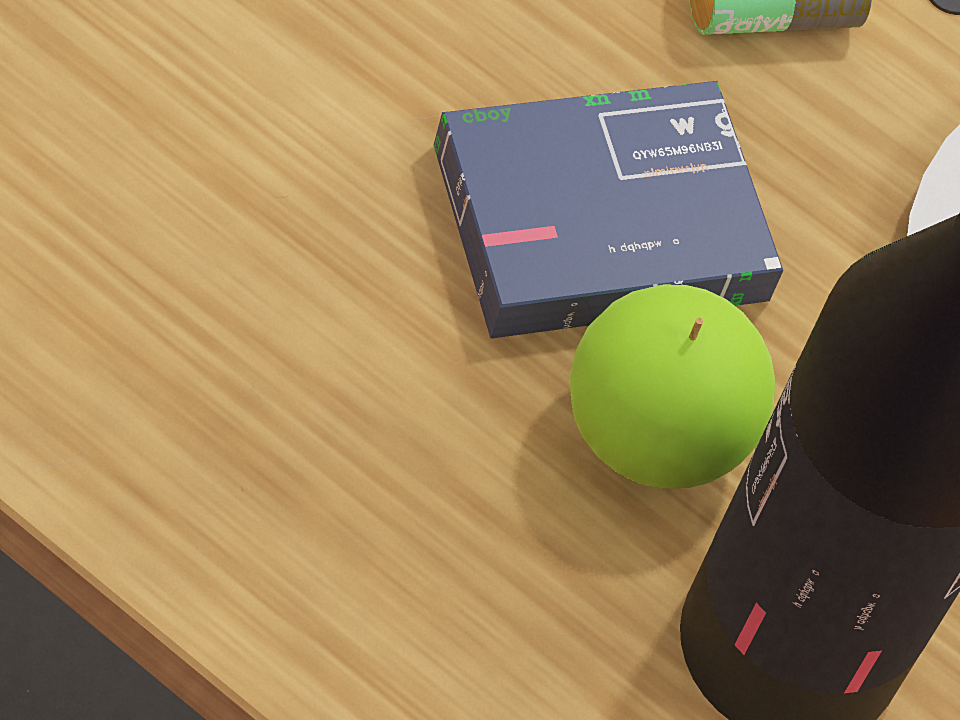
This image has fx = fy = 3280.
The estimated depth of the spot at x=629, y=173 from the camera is 1152 mm.
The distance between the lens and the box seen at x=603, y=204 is 1143 mm.
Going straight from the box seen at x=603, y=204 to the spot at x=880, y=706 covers 204 mm.
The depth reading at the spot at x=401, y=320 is 1130 mm.
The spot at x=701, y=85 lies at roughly 1178 mm from the camera.
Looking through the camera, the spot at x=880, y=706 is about 1065 mm away.
